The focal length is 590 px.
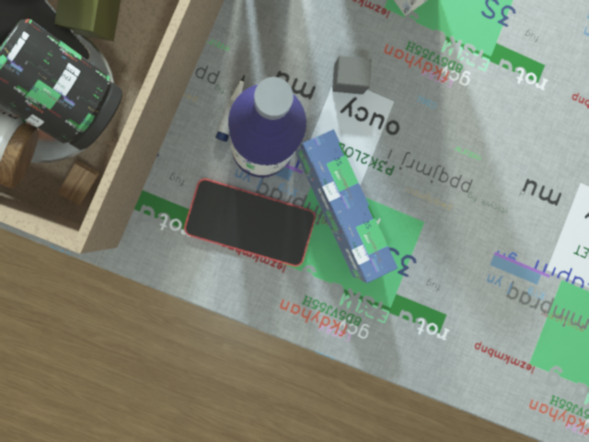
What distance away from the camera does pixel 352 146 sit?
766 mm

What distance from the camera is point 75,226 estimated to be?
2.238 ft

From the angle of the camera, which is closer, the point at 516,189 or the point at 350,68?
the point at 350,68

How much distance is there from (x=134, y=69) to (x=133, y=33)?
0.148ft

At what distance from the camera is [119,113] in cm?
73.7

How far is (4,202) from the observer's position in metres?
0.638

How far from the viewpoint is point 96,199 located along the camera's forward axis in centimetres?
57.0

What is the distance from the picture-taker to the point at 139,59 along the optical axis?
2.427 feet

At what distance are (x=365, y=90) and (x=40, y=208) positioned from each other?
1.409 feet

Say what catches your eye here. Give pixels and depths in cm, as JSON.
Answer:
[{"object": "block", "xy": [78, 182], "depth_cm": 70.8}, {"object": "box", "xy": [345, 207], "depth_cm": 67.4}, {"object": "marker", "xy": [223, 125], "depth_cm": 73.6}]

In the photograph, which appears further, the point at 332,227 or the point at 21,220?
the point at 332,227

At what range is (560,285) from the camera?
0.789 meters

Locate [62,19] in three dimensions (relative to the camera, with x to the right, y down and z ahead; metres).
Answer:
(-0.253, -0.219, 0.641)

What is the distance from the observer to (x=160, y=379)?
1427 millimetres

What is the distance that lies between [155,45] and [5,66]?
0.750ft

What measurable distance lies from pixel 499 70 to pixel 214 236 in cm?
43.5

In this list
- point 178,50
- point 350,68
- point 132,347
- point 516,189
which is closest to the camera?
point 178,50

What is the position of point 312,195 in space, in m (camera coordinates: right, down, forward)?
(0.023, -0.033, 0.760)
